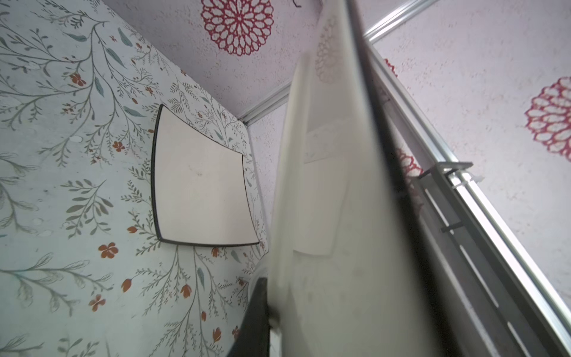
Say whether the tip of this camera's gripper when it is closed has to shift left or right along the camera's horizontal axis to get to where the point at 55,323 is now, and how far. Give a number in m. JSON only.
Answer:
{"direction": "left", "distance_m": 0.187}

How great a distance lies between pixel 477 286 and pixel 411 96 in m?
0.357

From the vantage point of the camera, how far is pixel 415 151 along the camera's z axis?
44.4 cm

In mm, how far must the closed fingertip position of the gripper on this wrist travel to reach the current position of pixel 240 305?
300

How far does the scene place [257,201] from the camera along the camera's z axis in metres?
0.534

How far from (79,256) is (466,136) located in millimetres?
625

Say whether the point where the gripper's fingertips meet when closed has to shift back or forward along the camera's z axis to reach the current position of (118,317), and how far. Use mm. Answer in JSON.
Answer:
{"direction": "forward", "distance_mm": 104}

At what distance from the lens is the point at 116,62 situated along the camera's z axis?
318 millimetres

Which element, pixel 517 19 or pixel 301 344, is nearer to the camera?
pixel 301 344

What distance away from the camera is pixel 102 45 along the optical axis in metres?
0.308

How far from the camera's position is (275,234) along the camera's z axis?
0.080 meters

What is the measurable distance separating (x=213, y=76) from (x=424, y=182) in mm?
578

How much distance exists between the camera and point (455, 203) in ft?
0.922

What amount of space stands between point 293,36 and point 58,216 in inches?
22.77

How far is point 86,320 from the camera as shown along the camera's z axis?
17.9 cm

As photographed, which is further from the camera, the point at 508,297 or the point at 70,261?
the point at 508,297

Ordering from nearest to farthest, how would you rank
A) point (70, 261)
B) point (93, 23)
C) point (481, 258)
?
point (70, 261) < point (481, 258) < point (93, 23)

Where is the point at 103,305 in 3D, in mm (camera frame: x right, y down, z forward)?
(-174, 117, 193)

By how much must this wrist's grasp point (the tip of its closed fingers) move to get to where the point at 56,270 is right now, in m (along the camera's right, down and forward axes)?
(-0.200, 0.028, 0.080)

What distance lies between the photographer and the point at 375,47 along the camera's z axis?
0.576 metres

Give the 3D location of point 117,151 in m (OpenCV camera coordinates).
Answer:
(-0.219, -0.028, 0.263)

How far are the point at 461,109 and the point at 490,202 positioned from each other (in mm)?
187

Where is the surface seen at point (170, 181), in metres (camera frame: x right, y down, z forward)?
(-0.179, 0.009, 0.318)

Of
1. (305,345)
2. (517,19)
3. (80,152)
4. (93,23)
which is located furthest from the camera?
(517,19)

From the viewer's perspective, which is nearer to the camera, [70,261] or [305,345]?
[305,345]

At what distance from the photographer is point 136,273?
0.745 ft

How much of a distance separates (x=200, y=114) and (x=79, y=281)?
0.359 metres
